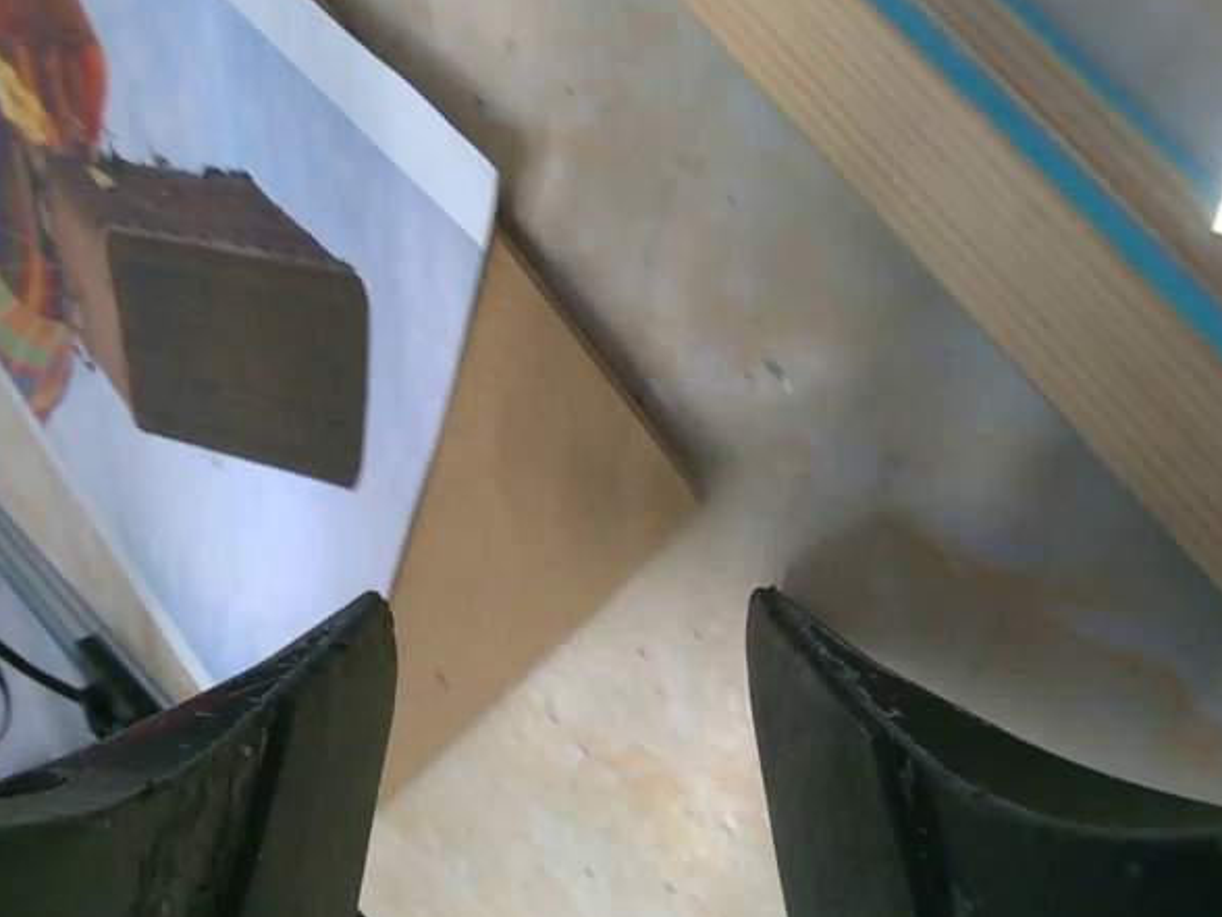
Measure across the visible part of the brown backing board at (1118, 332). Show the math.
Physical size: about 1.3 cm
Endpoints: (1050, 400), (1158, 294)
Size in pixels = sqrt((1158 - 1050)^2 + (400 - 294)^2) = 151 px
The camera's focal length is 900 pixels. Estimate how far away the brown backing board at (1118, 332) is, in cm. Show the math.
Depth = focal length * physical size / size in pixels = 900 * 1.3 / 151 = 7.7 cm
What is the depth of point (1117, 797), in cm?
6.9
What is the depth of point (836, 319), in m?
0.125
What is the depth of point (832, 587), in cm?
14.1
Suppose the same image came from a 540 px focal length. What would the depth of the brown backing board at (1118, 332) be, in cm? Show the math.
Depth = focal length * physical size / size in pixels = 540 * 1.3 / 151 = 4.6 cm
